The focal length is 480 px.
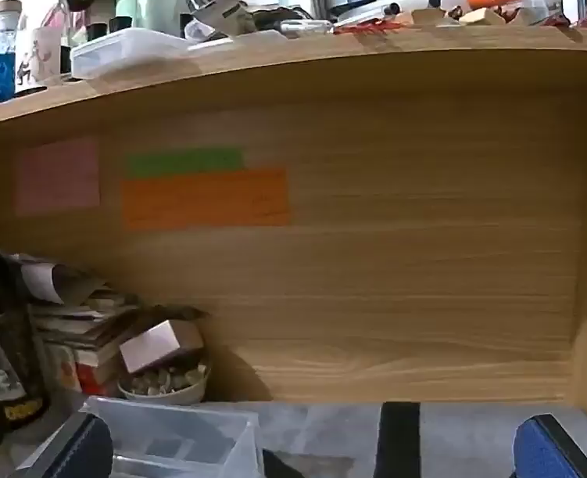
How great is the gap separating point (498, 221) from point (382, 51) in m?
0.28

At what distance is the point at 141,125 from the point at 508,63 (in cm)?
40.3

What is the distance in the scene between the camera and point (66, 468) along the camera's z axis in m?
0.08

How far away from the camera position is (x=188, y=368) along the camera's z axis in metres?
0.52

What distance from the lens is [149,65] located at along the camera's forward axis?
0.29 m

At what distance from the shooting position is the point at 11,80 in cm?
36.8

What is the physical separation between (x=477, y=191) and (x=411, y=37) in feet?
0.82

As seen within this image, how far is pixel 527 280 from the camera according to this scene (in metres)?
0.47

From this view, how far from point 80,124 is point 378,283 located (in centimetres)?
36.2

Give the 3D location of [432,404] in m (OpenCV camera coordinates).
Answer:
(0.145, 0.171, 0.469)

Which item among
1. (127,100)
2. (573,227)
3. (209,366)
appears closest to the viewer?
(127,100)

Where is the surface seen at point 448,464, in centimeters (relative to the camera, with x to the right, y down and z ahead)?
(13.9, 20.0, 38.4)

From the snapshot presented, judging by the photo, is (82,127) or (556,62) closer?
(556,62)

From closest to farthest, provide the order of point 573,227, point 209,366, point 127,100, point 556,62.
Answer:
point 556,62
point 127,100
point 573,227
point 209,366

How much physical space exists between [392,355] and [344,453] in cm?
13.9

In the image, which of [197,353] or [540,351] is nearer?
[540,351]

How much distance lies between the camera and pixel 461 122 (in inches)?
18.16

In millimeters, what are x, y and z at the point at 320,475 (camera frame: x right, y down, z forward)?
(23, 206, 388)

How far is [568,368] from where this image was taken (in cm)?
46.8

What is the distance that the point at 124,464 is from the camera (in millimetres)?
396

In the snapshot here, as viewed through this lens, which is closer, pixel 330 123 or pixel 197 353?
pixel 330 123

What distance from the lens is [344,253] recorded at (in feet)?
1.69

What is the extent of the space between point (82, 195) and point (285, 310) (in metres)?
0.29
